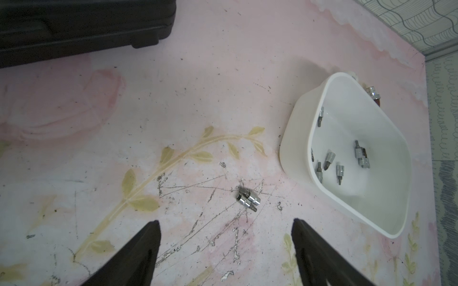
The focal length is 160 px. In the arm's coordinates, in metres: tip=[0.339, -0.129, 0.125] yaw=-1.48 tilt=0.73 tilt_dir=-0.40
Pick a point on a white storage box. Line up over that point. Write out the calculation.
White storage box: pixel (294, 139)
Where the gripper would land: (191, 198)
Offset right in the image ≈ 0.128 m
Offset up in the image ≈ 0.070 m
Image right, in the arm's axes = (cos(yaw), sin(yaw)) = (cos(-1.48), sin(-1.48)) = (0.091, -0.996)
Image up, in the arm's axes = (-sin(yaw), cos(yaw)) = (0.996, 0.091)
Move = offset right * image right + offset up * image up = 0.128 * (0.091, -0.996) + 0.070 * (0.996, 0.091) = (0.081, -0.121) m
Goal = tip + move = (0.339, -0.129) + (0.081, -0.121) = (0.420, -0.250) m
Distance to move = sqrt(0.081^2 + (-0.121)^2) = 0.146 m
Lined up before the move (within 0.02 m)? 0.146 >= 0.02, so no
